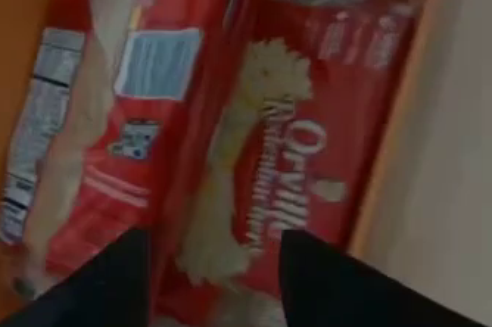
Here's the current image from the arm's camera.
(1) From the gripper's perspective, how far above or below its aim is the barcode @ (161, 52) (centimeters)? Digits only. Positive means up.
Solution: 3.4
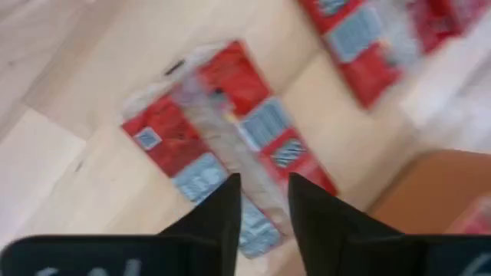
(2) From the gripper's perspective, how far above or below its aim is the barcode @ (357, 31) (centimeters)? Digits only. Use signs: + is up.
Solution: 6.6
